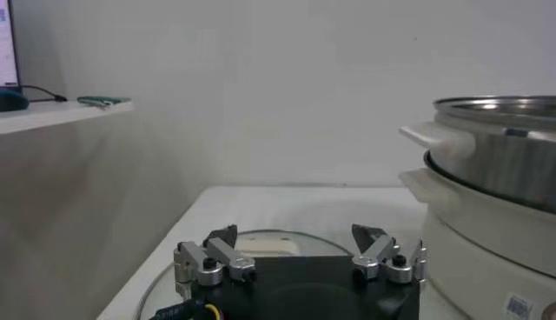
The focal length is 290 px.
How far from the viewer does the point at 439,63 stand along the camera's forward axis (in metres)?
0.587

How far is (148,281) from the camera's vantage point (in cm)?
37.7

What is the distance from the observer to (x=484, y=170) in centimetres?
25.4

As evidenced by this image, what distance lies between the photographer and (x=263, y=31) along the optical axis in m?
0.598

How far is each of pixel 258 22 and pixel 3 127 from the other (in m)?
0.458

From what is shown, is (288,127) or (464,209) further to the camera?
(288,127)

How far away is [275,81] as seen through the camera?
24.58 inches

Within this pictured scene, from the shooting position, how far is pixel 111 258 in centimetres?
78.8

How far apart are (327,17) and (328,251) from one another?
0.456 meters

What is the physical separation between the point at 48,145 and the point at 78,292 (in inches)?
17.45

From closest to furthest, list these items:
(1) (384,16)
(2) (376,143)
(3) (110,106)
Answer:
(3) (110,106), (1) (384,16), (2) (376,143)

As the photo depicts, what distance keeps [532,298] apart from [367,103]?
0.456 m

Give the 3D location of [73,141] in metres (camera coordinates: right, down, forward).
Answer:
(-0.511, -0.053, 0.697)

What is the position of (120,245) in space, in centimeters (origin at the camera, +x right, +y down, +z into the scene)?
(-43.8, 22.6, 77.4)

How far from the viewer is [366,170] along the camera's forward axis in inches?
26.19

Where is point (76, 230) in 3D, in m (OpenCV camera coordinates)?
(-0.558, 0.183, 0.769)

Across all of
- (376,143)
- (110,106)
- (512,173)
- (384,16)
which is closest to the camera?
(512,173)

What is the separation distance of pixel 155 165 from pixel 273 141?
0.298m

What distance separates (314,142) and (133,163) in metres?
0.447

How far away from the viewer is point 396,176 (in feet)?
2.178

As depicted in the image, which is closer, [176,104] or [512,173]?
[512,173]

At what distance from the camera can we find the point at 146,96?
0.654m

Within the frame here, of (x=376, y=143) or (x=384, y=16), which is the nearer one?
(x=384, y=16)
